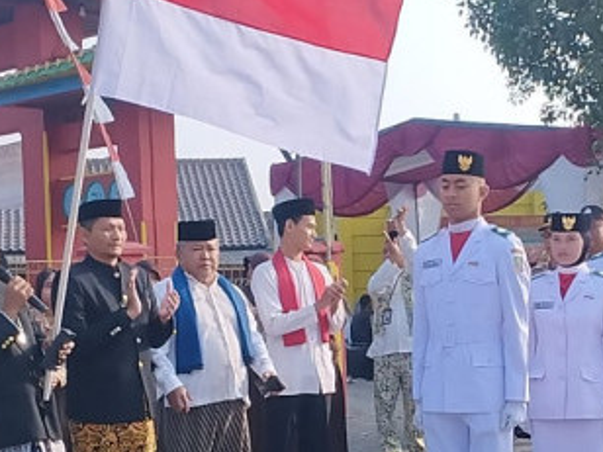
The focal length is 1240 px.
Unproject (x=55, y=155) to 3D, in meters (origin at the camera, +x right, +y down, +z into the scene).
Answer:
(-2.55, -0.72, 13.46)

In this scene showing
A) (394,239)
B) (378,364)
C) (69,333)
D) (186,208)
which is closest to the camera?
(69,333)

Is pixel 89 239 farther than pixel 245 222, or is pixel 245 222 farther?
pixel 245 222

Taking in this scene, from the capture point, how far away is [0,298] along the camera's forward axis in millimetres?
5531

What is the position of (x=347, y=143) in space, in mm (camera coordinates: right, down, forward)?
(234, -412, 6321)

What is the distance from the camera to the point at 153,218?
12275mm

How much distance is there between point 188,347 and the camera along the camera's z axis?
6256 mm

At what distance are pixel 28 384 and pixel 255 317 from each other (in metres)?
2.09

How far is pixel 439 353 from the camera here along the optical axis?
5408 mm

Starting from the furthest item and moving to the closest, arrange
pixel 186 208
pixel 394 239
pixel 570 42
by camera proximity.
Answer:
pixel 186 208 > pixel 570 42 > pixel 394 239

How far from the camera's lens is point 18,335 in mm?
5318

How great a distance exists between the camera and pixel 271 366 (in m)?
6.60

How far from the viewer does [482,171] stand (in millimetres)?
5524

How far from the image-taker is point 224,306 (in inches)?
257

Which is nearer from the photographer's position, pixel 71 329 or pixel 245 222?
pixel 71 329

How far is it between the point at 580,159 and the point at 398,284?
3.47 metres

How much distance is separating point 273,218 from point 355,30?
4.76 ft

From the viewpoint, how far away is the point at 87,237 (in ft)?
19.8

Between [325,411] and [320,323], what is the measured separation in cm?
53

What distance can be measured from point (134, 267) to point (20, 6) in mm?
8166

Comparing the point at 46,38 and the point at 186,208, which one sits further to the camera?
the point at 186,208

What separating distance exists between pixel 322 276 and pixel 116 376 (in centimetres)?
172

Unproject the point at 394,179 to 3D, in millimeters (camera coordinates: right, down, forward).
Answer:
(982, -495, 13158)
